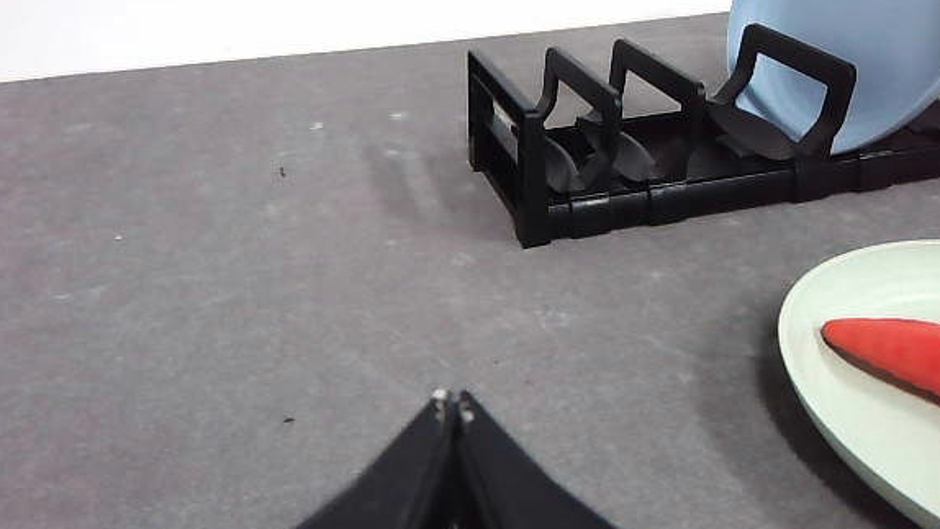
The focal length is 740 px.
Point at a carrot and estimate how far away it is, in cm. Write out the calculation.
Pixel: (916, 351)
Edge pixels: (890, 373), (908, 320)
Apparent size = sqrt((908 - 890)^2 + (373 - 320)^2) = 56 px
Actual size ≈ 2.3 cm
Depth = focal length * actual size / apparent size = 740 * 2.3 / 56 = 30.4 cm
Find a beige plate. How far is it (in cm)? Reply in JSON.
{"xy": [893, 436], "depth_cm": 28.7}
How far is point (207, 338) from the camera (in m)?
0.358
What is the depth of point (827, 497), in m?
0.268
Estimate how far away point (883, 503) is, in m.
0.265
